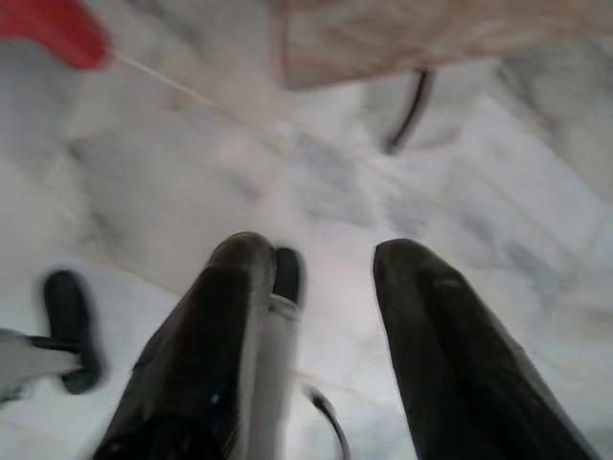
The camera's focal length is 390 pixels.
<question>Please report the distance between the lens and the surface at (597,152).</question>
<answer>750 mm.</answer>
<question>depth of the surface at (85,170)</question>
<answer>631 mm.</answer>
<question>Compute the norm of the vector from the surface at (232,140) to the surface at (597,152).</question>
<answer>703 mm.</answer>
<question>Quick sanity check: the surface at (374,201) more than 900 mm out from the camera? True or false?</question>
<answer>False.</answer>
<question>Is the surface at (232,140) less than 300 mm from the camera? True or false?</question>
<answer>False.</answer>
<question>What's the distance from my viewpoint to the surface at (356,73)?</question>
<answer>364 mm.</answer>
